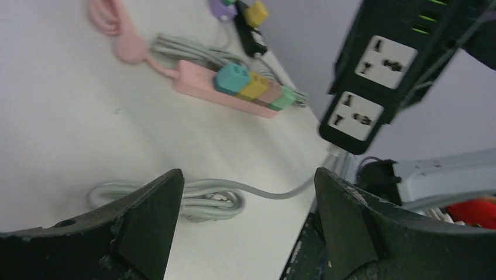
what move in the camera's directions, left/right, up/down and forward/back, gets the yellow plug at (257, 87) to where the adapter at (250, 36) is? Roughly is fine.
0 inches left, 6 inches up, 6 inches forward
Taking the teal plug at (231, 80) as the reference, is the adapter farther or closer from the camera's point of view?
farther
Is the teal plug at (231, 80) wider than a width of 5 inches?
no
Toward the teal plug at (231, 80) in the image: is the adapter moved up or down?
down
